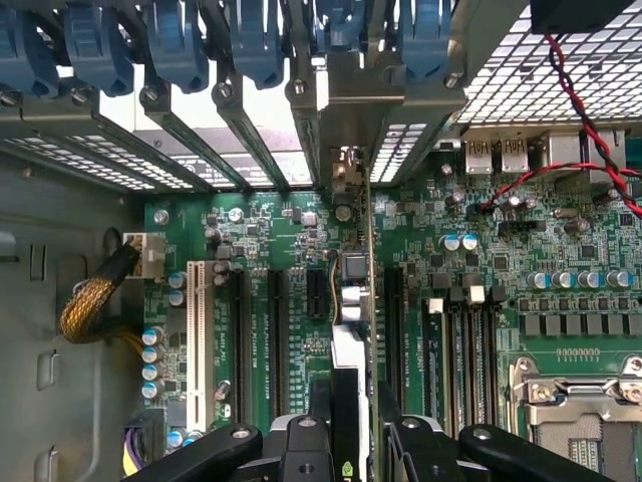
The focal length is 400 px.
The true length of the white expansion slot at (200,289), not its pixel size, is 8.5 centimetres.
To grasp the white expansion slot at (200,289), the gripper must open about 1.3 centimetres.
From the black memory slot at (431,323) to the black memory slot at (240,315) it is 10.2 centimetres.
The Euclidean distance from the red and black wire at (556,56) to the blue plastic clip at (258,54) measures 7.4 centimetres.
